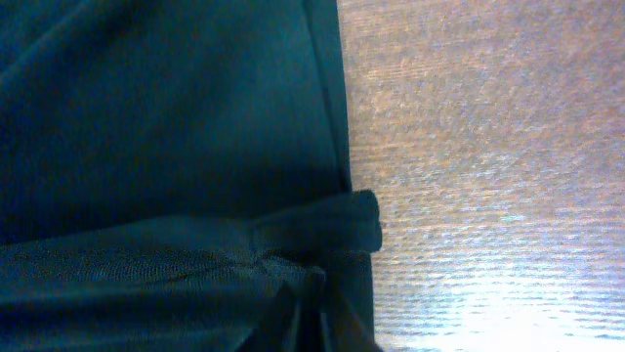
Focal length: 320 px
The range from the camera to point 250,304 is 0.133 m.
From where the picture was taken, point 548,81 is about 0.132 m away.
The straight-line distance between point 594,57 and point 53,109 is 0.254 m.
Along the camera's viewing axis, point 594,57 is 0.131 m out.
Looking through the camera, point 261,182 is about 0.142 m away.
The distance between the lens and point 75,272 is 0.148 m.
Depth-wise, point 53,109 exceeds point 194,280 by 0.025 m.
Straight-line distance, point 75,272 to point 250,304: 0.087 m.
